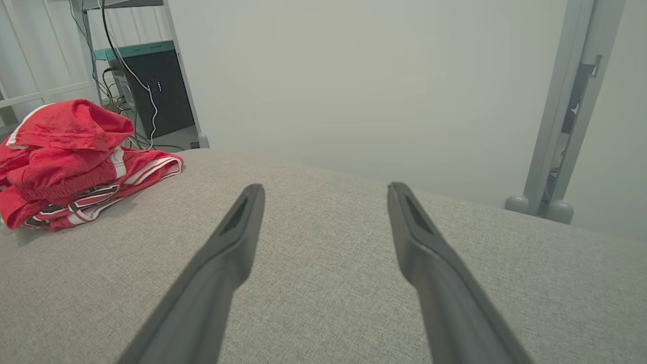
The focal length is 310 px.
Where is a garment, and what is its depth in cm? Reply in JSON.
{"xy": [73, 163], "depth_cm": 34.2}
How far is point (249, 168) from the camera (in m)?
0.498
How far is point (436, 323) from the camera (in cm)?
6.8
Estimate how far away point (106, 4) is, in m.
1.099
